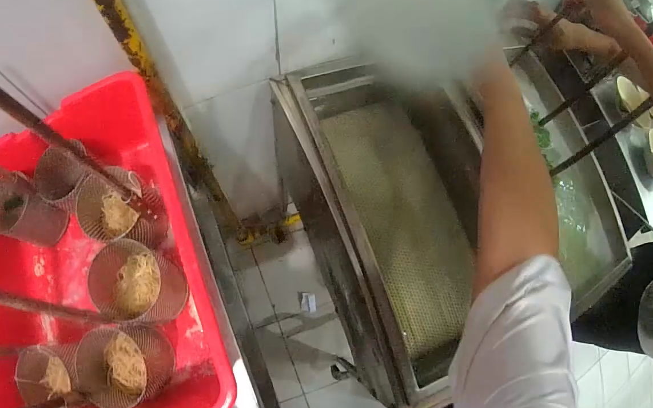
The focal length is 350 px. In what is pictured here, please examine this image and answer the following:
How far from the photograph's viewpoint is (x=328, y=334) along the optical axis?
125.1cm

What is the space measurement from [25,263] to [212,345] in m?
0.415

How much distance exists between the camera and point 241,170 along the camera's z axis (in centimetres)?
93.2

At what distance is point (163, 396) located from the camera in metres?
0.394

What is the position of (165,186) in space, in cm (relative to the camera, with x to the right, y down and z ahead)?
(-16.8, -2.1, 34.2)

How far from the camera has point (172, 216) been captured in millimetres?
330

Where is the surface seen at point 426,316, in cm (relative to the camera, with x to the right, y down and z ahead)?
(19.1, 19.9, 60.8)

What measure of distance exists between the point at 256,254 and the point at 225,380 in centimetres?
97.2

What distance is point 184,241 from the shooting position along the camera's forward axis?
32.6 centimetres

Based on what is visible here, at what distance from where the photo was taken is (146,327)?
410 mm

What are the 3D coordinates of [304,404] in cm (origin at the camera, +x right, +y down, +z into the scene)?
(-5.3, 72.4, 113.6)

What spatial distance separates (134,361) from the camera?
1.192 ft

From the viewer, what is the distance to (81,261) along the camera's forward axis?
1.453ft

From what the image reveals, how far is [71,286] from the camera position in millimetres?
424
